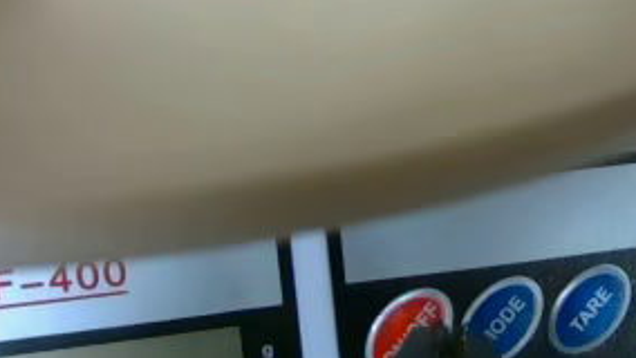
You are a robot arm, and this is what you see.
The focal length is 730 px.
Question: Quick one: depth of point (63,287), in inches? Round it. Digits only.
Answer: 4

Question: What is the distance between the camera and point (30,305), in inches? Round it. Digits only.
Answer: 4

Question: What distance is point (527,316) from the camera at, in inches? Round it. Digits only.
Answer: 4

Question: how far is it point (426,280) to point (63,287)
Answer in inches. Round it. Digits only.
Answer: 2

Question: What's the depth of point (594,298) in this frame, in inches? Round it. Digits only.
Answer: 4

Question: Along the viewing direction, how far away is point (426,280), in inches? Round it. Digits only.
Answer: 4

Question: How far apart are point (527,316) and point (133,309) in real space, point to point, in inches? Round it. Digits only.
Answer: 2

Question: how far away is point (592,191) from the camera in this shot
Answer in inches. Round it. Digits only.
Answer: 4

